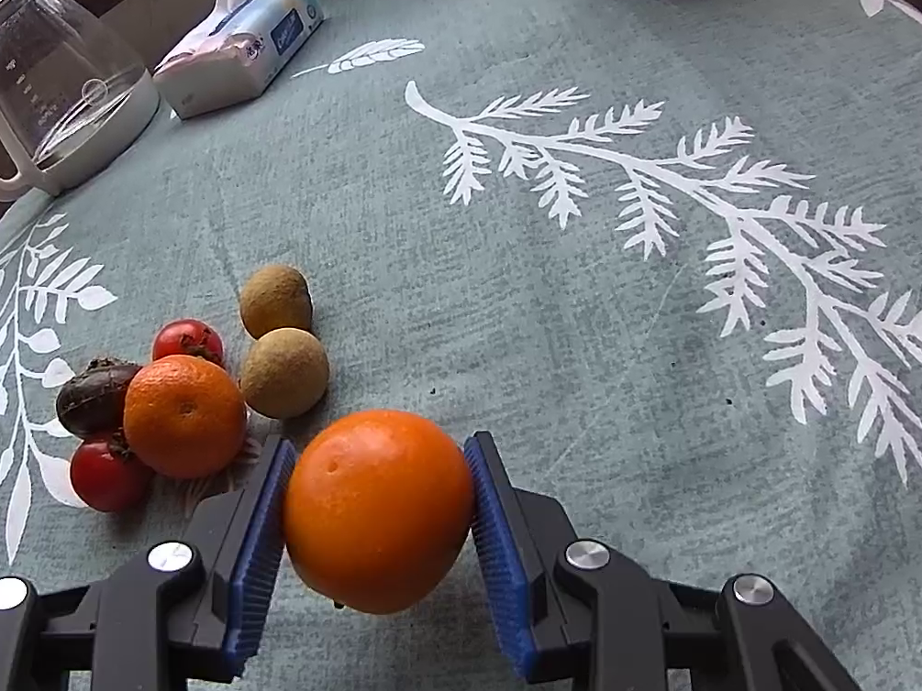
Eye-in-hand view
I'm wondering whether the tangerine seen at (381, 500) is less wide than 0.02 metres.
Nope.
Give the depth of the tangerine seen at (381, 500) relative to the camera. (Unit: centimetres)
9.4 centimetres.
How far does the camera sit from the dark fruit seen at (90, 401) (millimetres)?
173 millimetres.
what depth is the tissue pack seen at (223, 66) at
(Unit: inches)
14.4 inches.
